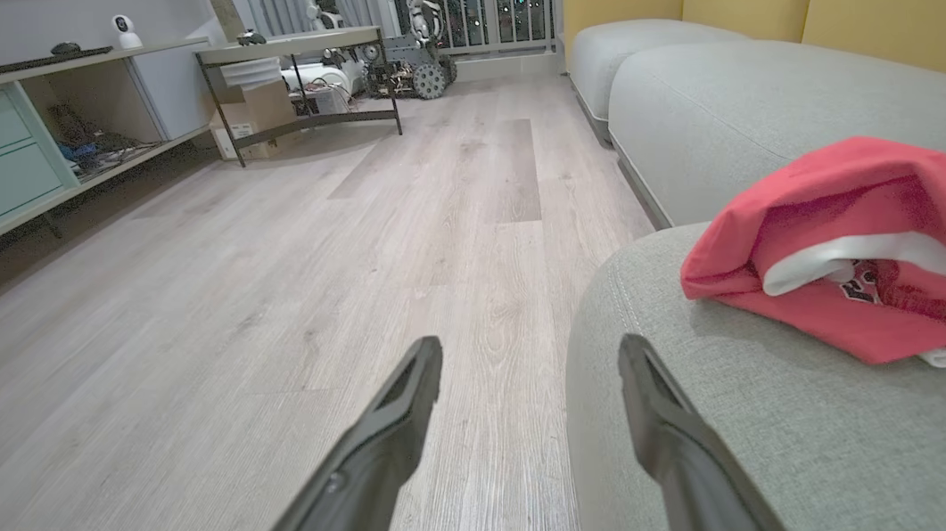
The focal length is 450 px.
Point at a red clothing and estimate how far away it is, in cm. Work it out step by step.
Position in the image: (869, 248)
Edge pixels: (871, 363), (929, 150)
Size in the image = sqrt((929 - 871)**2 + (363 - 150)**2) = 221 px
Real size ~ 10.8 cm
Distance = focal length * real size / size in the image = 450 * 10.8 / 221 = 22.0 cm
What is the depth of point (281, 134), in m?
2.089
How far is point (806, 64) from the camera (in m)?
0.967
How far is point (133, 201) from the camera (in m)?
1.776
